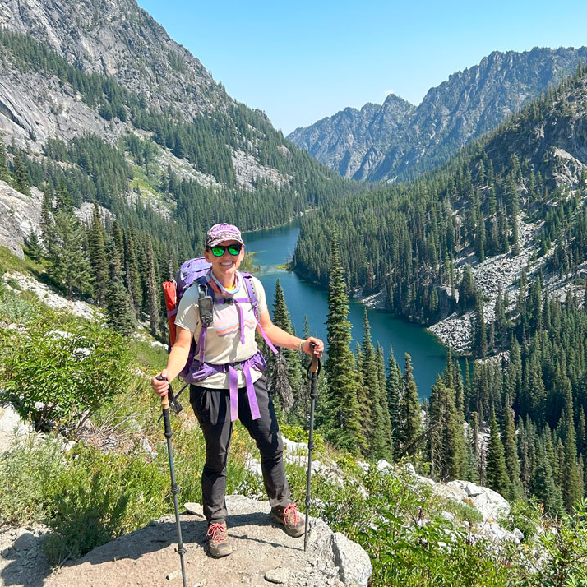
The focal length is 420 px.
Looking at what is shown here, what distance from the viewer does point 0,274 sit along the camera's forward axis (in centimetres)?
3031

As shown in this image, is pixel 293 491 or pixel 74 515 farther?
pixel 293 491

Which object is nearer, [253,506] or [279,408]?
[253,506]

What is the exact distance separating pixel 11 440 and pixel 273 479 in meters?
4.17

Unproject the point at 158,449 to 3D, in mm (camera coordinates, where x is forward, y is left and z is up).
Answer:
(7754, 2440, -2821)

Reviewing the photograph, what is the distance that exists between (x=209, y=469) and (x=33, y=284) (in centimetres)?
4017

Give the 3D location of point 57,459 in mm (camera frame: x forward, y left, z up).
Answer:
(5863, 3201, -2249)

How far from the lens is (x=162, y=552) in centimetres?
491

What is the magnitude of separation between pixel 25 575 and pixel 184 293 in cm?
335

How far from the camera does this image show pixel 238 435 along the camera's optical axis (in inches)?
392

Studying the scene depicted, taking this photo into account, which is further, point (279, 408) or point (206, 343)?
point (279, 408)

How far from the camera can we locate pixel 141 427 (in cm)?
821

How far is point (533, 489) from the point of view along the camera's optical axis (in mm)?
50920

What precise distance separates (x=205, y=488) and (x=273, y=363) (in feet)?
137

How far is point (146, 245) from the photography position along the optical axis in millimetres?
65667

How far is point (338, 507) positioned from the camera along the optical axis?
621 centimetres

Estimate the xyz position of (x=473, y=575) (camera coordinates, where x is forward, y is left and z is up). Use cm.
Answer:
(481, -207, -324)

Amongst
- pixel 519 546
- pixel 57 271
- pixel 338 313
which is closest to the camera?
pixel 519 546

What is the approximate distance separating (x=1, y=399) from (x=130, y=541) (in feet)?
12.7

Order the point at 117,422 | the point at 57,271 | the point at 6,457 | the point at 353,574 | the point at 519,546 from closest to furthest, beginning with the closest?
the point at 353,574 → the point at 6,457 → the point at 519,546 → the point at 117,422 → the point at 57,271

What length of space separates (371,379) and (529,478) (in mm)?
33449

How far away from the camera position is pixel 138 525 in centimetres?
575

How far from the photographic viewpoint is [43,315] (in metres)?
8.55
